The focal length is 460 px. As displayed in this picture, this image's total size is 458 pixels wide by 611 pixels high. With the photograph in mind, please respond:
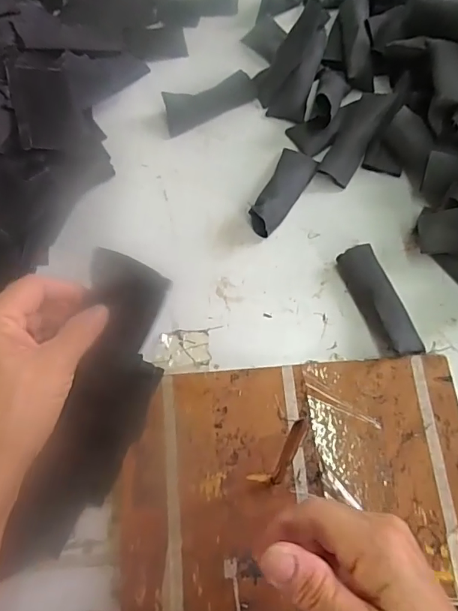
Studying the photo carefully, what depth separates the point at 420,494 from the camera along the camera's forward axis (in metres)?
0.348

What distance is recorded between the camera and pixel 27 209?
0.429 meters

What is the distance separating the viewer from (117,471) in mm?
368

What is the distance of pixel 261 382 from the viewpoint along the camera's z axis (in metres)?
0.386

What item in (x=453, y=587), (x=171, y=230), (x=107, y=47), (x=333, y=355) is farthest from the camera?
(x=107, y=47)

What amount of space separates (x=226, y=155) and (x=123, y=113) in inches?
5.09

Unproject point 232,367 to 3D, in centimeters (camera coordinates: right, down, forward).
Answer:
(0.3, 5.4, 40.3)

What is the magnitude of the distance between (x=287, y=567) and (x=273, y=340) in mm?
226

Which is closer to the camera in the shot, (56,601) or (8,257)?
(56,601)

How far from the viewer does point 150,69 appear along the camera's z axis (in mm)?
539

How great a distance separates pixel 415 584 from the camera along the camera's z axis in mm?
195

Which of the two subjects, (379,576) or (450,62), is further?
(450,62)

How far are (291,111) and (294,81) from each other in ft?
0.101

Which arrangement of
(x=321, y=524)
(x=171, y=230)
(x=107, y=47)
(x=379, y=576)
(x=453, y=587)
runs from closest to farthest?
(x=379, y=576) < (x=321, y=524) < (x=453, y=587) < (x=171, y=230) < (x=107, y=47)

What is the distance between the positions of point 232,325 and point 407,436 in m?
0.172

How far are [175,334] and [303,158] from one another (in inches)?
8.79

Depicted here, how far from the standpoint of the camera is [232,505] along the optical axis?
350mm

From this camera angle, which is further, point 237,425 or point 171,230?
point 171,230

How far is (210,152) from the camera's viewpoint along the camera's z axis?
19.61 inches

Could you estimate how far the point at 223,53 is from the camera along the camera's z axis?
557 mm

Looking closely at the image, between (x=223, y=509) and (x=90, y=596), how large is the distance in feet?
0.378

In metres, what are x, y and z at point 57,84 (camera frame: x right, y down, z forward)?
(-0.173, -0.223, 0.464)

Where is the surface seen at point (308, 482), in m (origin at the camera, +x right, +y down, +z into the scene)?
(0.061, 0.136, 0.354)
